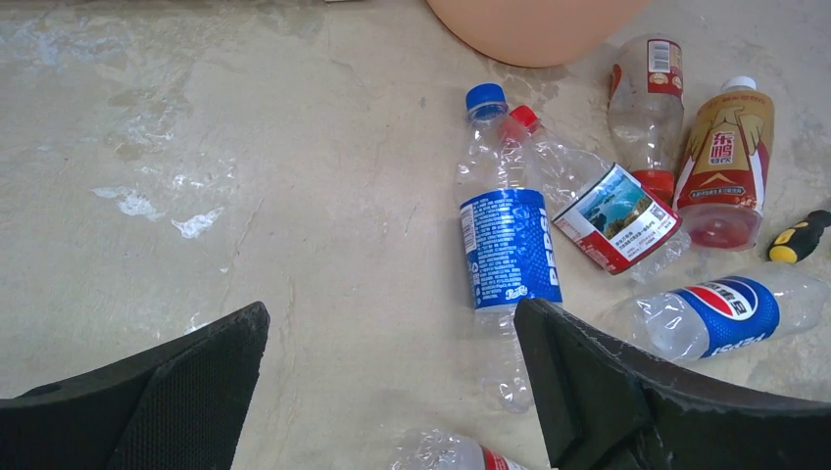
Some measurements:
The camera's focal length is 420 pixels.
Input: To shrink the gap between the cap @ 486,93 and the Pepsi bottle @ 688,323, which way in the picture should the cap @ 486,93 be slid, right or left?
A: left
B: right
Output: B
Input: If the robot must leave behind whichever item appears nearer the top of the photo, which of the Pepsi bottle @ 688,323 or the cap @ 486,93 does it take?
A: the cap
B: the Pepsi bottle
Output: B
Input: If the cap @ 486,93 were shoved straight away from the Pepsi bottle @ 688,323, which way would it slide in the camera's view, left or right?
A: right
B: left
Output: B
